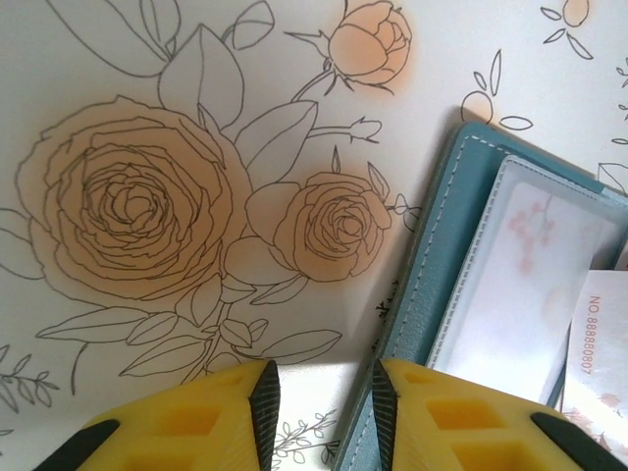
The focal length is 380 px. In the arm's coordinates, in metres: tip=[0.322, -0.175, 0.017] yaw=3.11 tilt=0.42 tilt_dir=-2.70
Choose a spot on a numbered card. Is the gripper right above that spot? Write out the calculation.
Numbered card: at (601, 343)
Where the gripper would land: (318, 366)
Gap right in the image ≈ 0.089 m
Gap up in the image ≈ -0.008 m (measured parallel to the ground, though from here the point appears above the landing spot)
Image right, in the arm's axes = (cos(yaw), sin(yaw)) = (cos(3.11), sin(3.11)) = (-1.000, 0.032)
Image up, in the arm's axes = (-sin(yaw), cos(yaw)) = (-0.032, -1.000)
Move = gap right × image right + gap up × image up = 0.089 × (-1.000, 0.032) + (-0.008) × (-0.032, -1.000) = (-0.089, 0.011) m
Target = tip + move = (0.322, -0.175) + (-0.089, 0.011) = (0.233, -0.164) m
Length of the move = √((-0.089)² + 0.011²) = 0.090 m
Lined up (within 0.02 m)? 0.090 ≥ 0.02, so no
